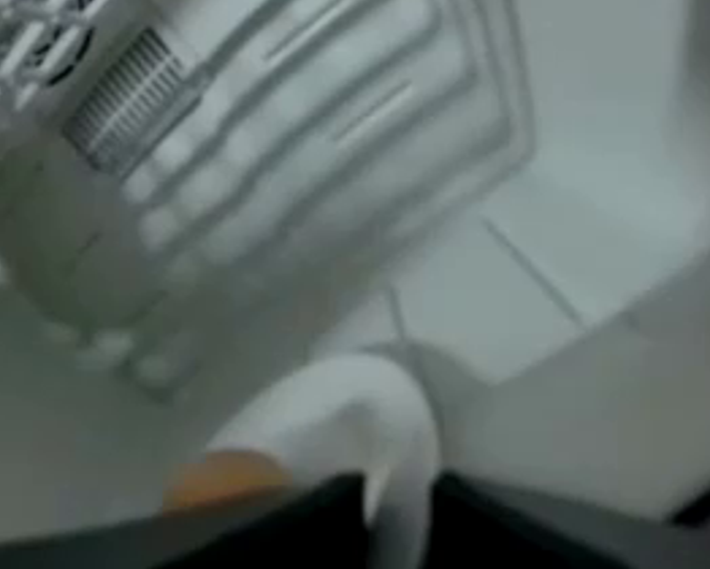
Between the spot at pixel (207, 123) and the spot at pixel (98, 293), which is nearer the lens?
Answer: The spot at pixel (207, 123) is nearer the lens.
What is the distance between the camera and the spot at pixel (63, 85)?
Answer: Somewhere near 0.199 m.
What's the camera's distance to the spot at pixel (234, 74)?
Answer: 0.211 m from the camera.
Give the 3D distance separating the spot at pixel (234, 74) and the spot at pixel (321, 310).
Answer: I'd say 0.151 m.
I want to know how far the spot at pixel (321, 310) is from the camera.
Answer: Around 0.264 m.
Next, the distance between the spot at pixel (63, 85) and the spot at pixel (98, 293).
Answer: Looks like 0.140 m.
